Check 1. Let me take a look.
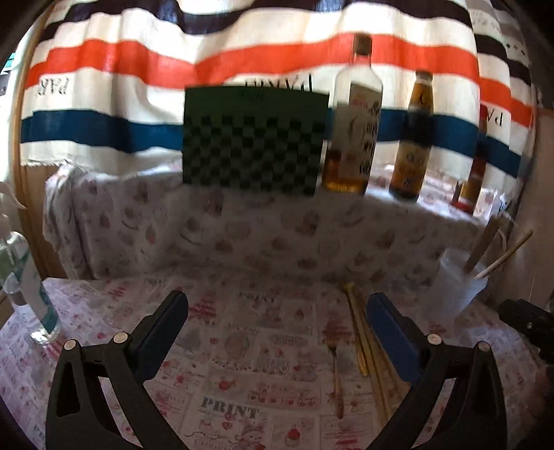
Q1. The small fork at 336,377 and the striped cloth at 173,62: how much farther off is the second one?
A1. Approximately 5.8 cm

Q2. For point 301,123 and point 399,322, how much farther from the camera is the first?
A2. Approximately 14.3 cm

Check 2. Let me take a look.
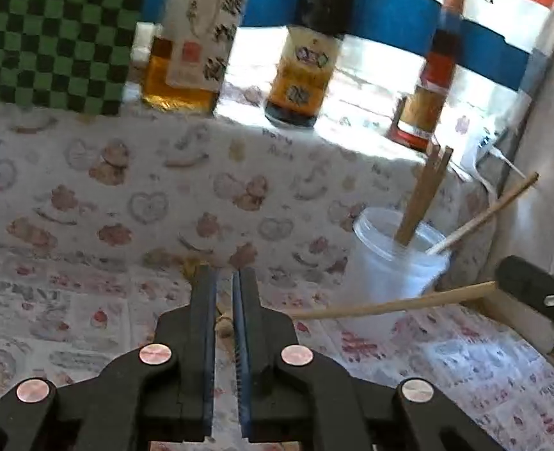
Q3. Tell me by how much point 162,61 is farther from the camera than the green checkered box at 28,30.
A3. Approximately 8.7 cm

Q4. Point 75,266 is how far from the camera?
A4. Approximately 31.6 cm

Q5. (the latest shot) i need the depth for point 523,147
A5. Approximately 48.2 cm

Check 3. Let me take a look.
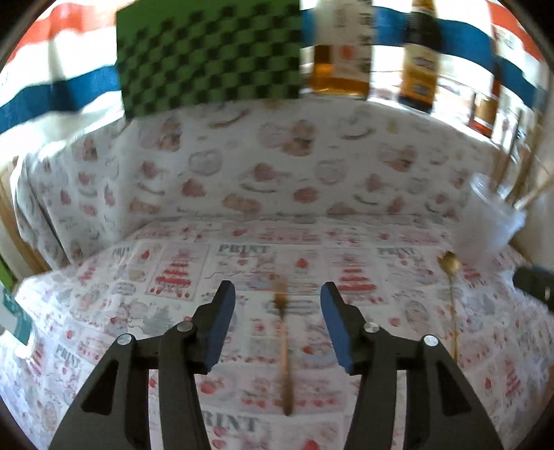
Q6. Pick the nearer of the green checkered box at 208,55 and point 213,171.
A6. The green checkered box at 208,55

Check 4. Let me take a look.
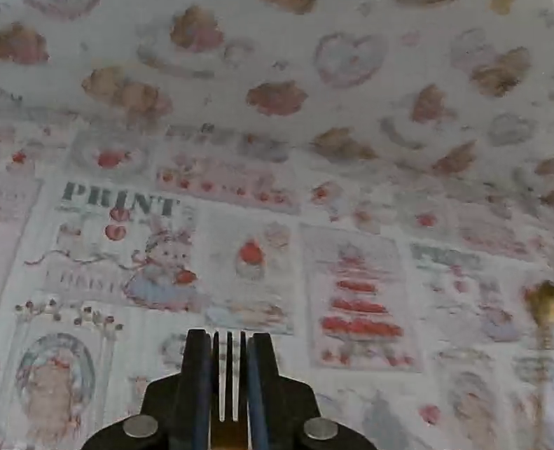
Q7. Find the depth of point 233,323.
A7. Approximately 16.2 cm

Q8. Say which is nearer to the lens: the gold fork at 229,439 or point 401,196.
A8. The gold fork at 229,439

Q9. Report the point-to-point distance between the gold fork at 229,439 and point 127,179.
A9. Approximately 13.3 cm

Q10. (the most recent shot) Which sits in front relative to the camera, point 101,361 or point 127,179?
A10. Point 101,361

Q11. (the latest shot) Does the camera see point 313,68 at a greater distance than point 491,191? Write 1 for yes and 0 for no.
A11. 0

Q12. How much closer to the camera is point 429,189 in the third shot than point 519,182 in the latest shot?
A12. 4.9 cm

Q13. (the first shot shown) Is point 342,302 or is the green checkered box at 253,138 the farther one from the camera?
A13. Point 342,302

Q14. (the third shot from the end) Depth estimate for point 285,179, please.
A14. Approximately 36.9 cm

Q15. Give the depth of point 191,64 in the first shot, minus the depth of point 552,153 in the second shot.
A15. -18.4 cm

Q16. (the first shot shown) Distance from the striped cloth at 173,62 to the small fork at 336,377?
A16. Approximately 49.7 cm

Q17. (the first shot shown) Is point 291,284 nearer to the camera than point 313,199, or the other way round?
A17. Point 313,199

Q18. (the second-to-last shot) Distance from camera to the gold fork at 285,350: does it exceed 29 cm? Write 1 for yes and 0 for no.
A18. 0

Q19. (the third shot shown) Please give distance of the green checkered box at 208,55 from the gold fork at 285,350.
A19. Approximately 23.9 cm

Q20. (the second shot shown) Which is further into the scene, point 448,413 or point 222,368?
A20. Point 222,368

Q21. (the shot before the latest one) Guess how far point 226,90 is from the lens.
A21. Approximately 14.8 cm

